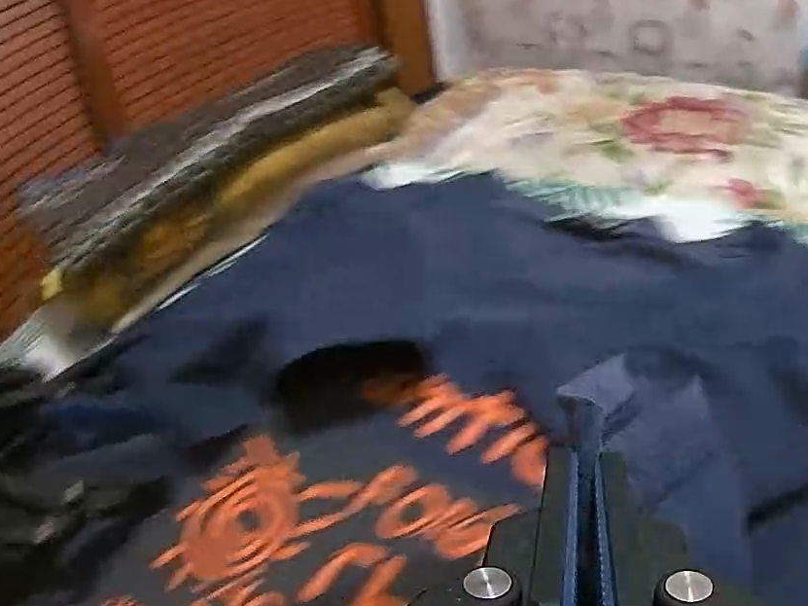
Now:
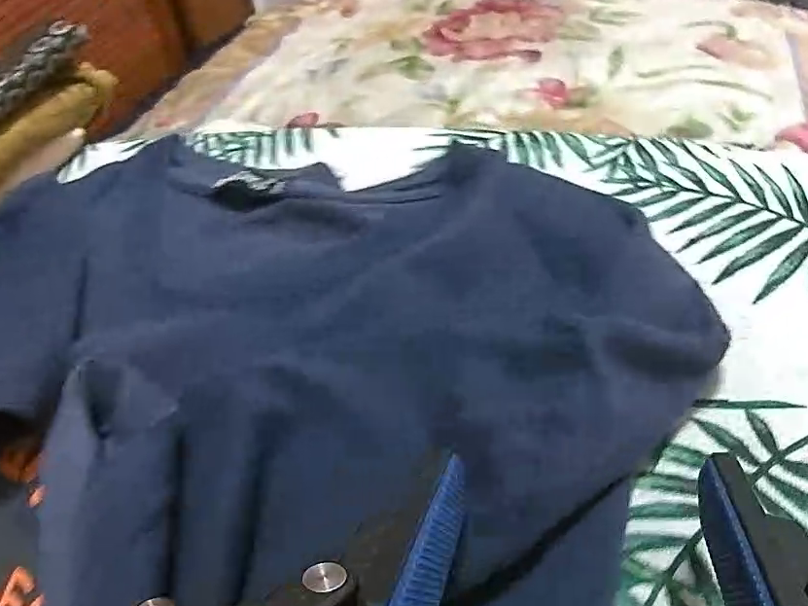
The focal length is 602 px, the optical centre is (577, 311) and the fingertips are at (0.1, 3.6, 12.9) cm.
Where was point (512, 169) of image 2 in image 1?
[800, 246]
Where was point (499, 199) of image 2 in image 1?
[795, 264]
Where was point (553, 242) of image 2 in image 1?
out of view
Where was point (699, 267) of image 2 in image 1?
out of view
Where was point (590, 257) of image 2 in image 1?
out of view
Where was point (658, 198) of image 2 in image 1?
out of view
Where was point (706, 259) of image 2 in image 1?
out of view
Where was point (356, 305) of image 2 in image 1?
[698, 319]
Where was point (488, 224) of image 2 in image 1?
[789, 279]
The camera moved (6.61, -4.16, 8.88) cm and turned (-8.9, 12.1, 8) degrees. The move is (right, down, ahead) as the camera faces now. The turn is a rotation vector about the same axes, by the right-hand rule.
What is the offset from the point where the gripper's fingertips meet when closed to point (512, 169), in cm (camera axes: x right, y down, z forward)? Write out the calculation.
Same point in image 1: (800, 246)
Lens distortion: too large to triangulate
Depth ≈ 21.2 cm
Right of the camera = (x - centre x) × depth / focal length = (512 - 577) × 21.2 / 602 = -2.3 cm
Down from the camera = (y - centre y) × depth / focal length = (169 - 311) × 21.2 / 602 = -5.0 cm
Offset = (right, down, depth) - fingertips = (-2.3, -5.0, 21.2) - (0.1, 3.6, 12.9) = (-2.4, -8.6, 8.3) cm
Between the fingers? no
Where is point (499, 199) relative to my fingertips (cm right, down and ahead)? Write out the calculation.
Same point in image 1: (795, 264)
Lens distortion: too large to triangulate
Depth ≈ 20.1 cm
Right of the camera = (x - centre x) × depth / focal length = (499 - 577) × 20.1 / 602 = -2.6 cm
Down from the camera = (y - centre y) × depth / focal length = (199 - 311) × 20.1 / 602 = -3.7 cm
Offset = (right, down, depth) - fingertips = (-2.6, -3.7, 20.1) - (0.1, 3.6, 12.9) = (-2.7, -7.3, 7.2) cm
Between the fingers? no
